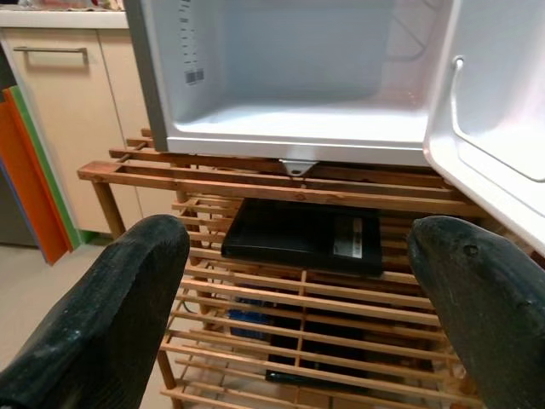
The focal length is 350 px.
depth of the surface at x=393, y=69 -> About 56.4 centimeters.
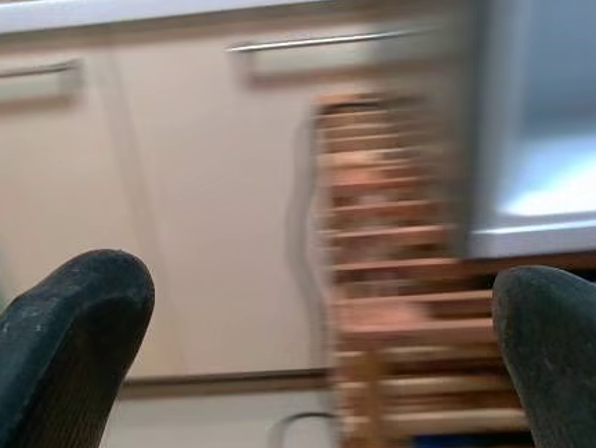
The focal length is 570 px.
depth of the surface at x=560, y=440 -> About 8.3 centimeters.
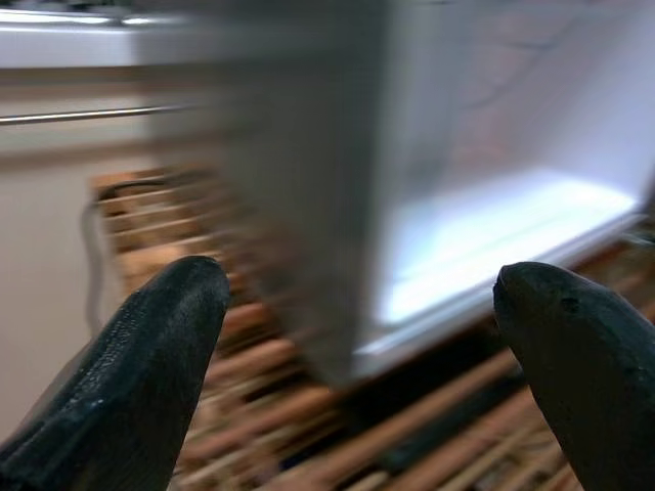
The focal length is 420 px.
depth of the surface at x=367, y=432 -> About 24.7 centimeters.
